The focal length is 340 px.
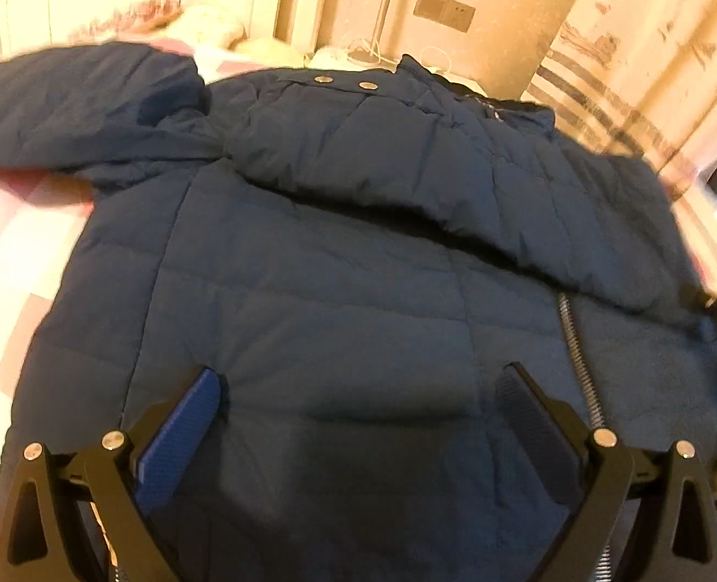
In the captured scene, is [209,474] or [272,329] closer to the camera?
[209,474]

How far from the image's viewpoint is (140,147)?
0.147 metres

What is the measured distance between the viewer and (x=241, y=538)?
7.9cm

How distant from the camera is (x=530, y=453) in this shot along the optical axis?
8.4 centimetres

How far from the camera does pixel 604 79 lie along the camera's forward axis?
533mm

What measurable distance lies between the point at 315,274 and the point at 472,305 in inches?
2.90

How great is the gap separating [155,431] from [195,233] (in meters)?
0.096

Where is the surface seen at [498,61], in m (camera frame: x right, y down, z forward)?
(0.447, -0.724, 0.824)

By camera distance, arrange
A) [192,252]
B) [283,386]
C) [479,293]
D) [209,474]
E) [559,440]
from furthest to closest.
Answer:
[479,293] → [192,252] → [283,386] → [209,474] → [559,440]

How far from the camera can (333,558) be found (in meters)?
0.081

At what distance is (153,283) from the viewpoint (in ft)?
0.397

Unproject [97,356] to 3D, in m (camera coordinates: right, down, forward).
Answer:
(-0.099, 0.026, 0.098)

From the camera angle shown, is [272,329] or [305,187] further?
[305,187]

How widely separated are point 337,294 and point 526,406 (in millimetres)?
85

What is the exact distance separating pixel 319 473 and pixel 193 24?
945 mm

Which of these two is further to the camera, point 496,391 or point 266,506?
point 496,391

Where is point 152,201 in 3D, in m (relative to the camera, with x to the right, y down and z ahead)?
(-0.103, -0.043, 0.141)

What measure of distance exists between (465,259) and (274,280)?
97 mm

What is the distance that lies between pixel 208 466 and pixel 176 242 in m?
0.095

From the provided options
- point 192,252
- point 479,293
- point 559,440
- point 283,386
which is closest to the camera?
point 559,440

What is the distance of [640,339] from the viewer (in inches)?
6.29

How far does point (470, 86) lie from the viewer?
0.828 m

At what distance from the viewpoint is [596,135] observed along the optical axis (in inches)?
23.04
